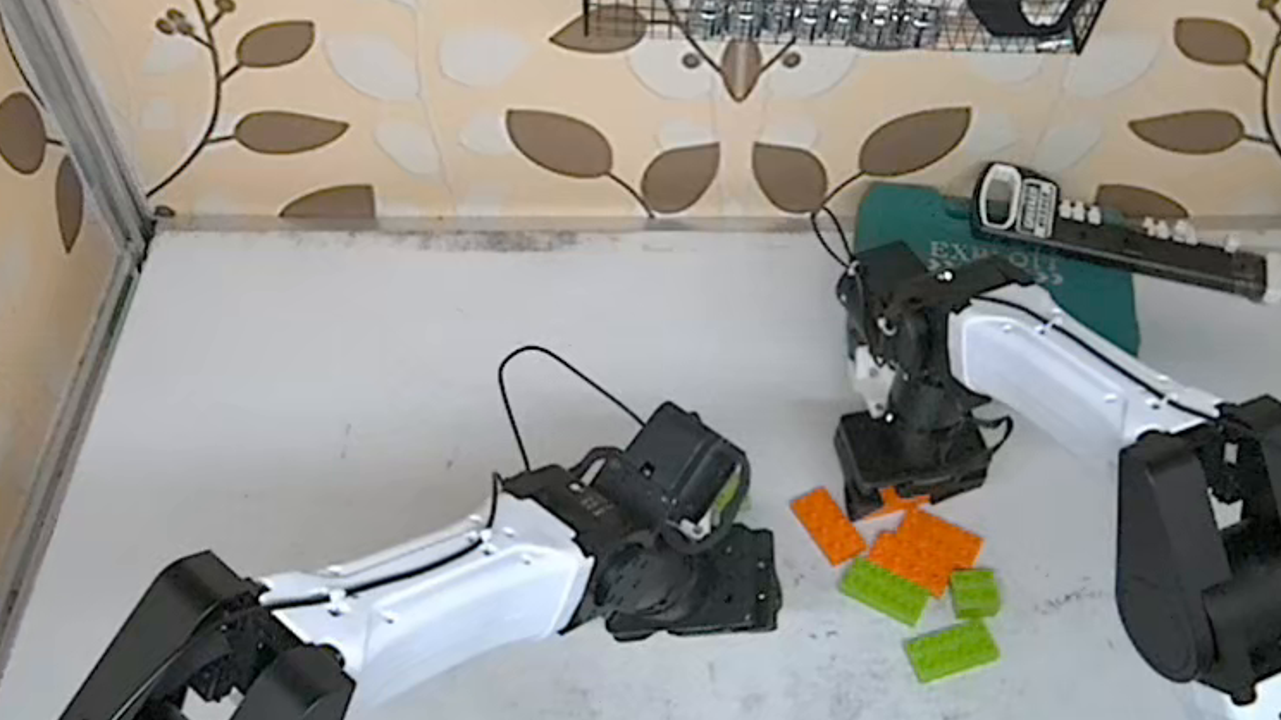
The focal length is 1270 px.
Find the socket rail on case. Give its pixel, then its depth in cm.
(1009, 200), 116.0 cm
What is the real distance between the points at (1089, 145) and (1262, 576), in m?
0.658
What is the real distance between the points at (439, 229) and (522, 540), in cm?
67.4
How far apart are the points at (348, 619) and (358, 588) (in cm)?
1.6
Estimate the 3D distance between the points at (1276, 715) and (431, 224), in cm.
86.8
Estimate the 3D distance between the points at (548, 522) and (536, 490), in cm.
2.7
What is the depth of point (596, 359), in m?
0.826
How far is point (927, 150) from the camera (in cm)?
119.6
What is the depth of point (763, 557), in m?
0.832
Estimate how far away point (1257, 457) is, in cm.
62.2
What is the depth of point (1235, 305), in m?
1.105
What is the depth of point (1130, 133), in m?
1.180
